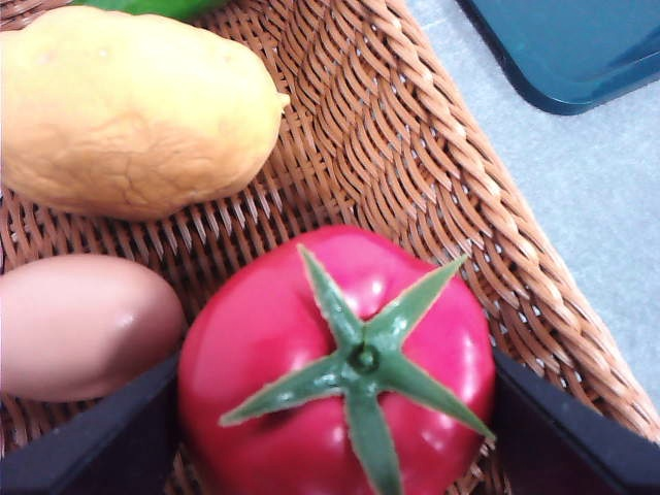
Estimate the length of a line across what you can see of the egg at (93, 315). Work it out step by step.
Physical span ≈ 4.3 cm
Endpoints: (93, 255), (93, 398)
Span in pixels = 398 − 255 = 143 px
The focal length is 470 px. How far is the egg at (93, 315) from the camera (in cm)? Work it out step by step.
Distance from the camera = focal length × physical span ÷ span in pixels = 470 × 4.3 ÷ 143 = 14.1 cm
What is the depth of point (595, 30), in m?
0.24
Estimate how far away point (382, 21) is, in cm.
15.3
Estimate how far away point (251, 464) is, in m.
0.10
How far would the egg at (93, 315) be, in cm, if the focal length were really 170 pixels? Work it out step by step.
Distance from the camera = focal length × physical span ÷ span in pixels = 170 × 4.3 ÷ 143 = 5.1 cm
